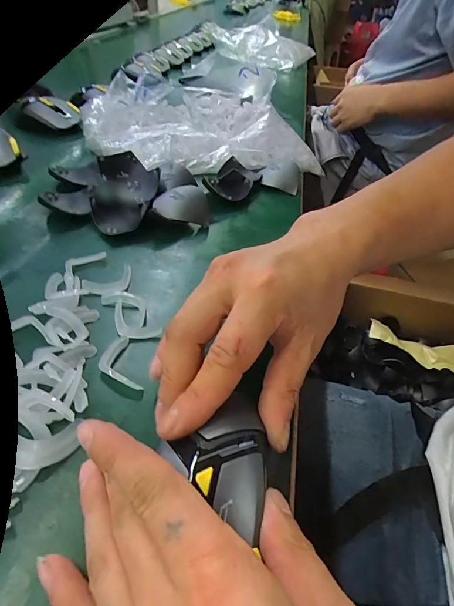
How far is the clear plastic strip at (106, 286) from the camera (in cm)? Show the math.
Endpoints: (82, 288), (131, 272)
True span ≈ 4.4 cm
Apparent span = √((131 - 82)² + (288 - 272)²) = 52 px
Focal length ≈ 360 px
Distance from the camera = focal length · true span / apparent span = 360 · 4.4 / 52 = 30.5 cm
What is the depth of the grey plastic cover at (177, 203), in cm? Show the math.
Endpoints: (152, 202), (209, 213)
True span ≈ 6.2 cm
Apparent span = √((209 - 152)² + (213 - 202)²) = 58 px
Distance from the camera = focal length · true span / apparent span = 360 · 6.2 / 58 = 38.5 cm
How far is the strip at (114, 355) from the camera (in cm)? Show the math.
Endpoints: (120, 337), (136, 391)
True span ≈ 3.9 cm
Apparent span = √((136 - 120)² + (391 - 337)²) = 56 px
Distance from the camera = focal length · true span / apparent span = 360 · 3.9 / 56 = 25.1 cm
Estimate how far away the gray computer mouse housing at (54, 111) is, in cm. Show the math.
Endpoints: (20, 101), (80, 122)
True span ≈ 9.6 cm
Apparent span = √((80 - 20)² + (122 - 101)²) = 64 px
Distance from the camera = focal length · true span / apparent span = 360 · 9.6 / 64 = 54.0 cm
